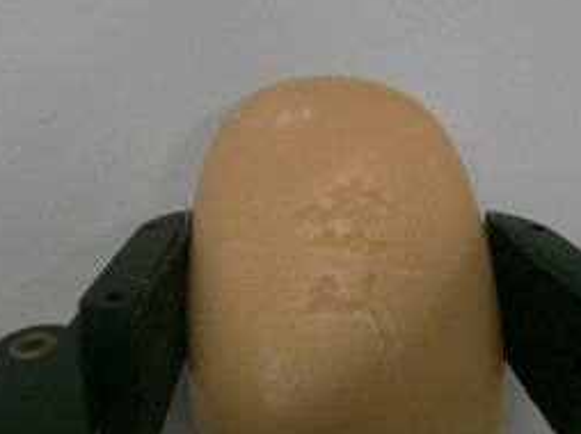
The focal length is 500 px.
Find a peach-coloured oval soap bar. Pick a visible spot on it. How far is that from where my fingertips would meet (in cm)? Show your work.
Where the fingertips would meet: at (331, 247), depth ≈ 11.2 cm
Peach-coloured oval soap bar: at (344, 332), depth ≈ 6.9 cm
Forward = object depth - fingertip depth = 6.9 - 11.2 = -4.3 cm
Right of the fingertips ≈ -0.2 cm
Down from the fingertips ≈ 0.9 cm
Total distance = sqrt(forward^2 + right^2 + down^2) = sqrt((-4.3)^2 + (-0.2)^2 + 0.9^2) = 4.4 cm
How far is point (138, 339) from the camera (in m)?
0.064
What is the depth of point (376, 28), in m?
0.135
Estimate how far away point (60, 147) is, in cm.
11.8
